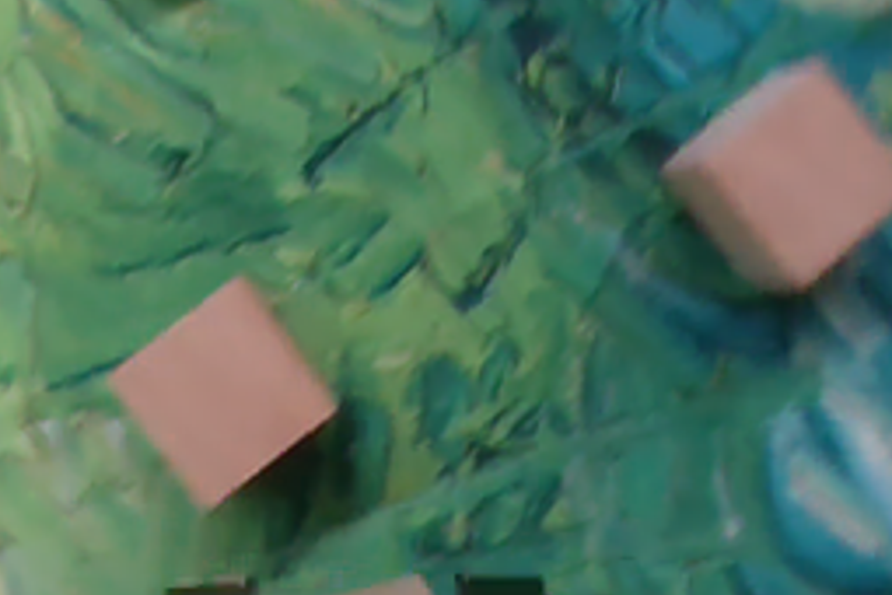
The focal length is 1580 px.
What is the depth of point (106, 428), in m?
0.308
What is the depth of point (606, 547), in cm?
31.4
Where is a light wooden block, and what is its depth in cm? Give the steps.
Location: (225, 397)
Endpoints: (156, 443), (293, 340)
Apparent size = √((293 − 156)² + (443 − 340)²) = 171 px
True size ≈ 3.0 cm
Distance from the camera = focal length × true size ÷ apparent size = 1580 × 3.0 ÷ 171 = 27.7 cm
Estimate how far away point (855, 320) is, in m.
0.319
